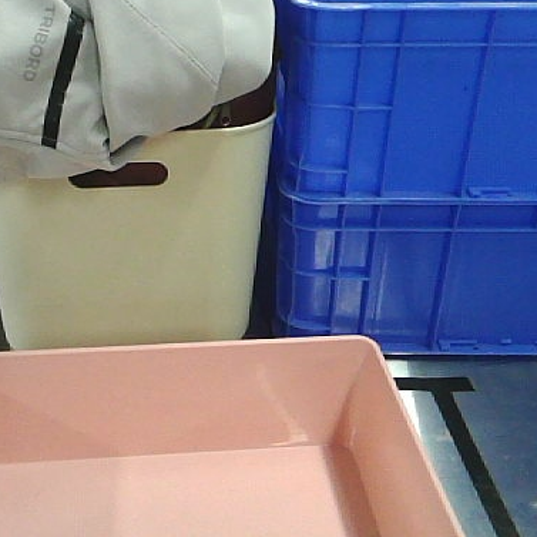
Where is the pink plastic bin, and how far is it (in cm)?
(322, 420), 54.4 cm
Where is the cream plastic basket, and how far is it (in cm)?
(180, 258), 58.6 cm
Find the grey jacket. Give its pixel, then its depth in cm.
(103, 6), 41.1 cm
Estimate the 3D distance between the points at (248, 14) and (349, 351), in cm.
25.5
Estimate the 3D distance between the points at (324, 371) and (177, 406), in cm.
11.4
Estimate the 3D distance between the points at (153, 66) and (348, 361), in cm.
26.4
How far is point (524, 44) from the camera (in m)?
0.53
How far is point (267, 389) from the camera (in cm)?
52.8
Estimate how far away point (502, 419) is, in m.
0.58
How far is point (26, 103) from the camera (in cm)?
42.6
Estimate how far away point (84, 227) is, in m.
0.56
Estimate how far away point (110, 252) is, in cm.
57.8
